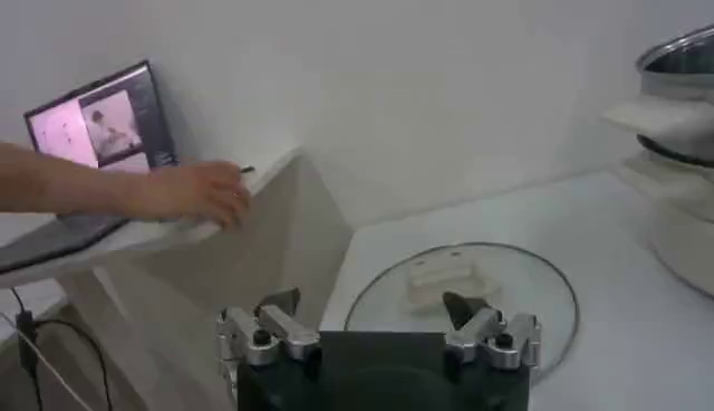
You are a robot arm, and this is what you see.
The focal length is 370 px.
What's the camera depth reading for the spot at pixel (239, 72), in meters?
=> 0.713 m
Tell me the distance from the viewpoint to the spot at pixel (194, 180). (in meters)
=> 0.441 m
Does the camera see the spot at pixel (127, 227) from a shorter distance than the spot at pixel (296, 41)?
=> yes
From where this photo was taken, how far away is the spot at pixel (498, 69), in meters?
=> 0.624 m
Depth to the spot at pixel (425, 193), please. (in meters)
=> 0.737 m
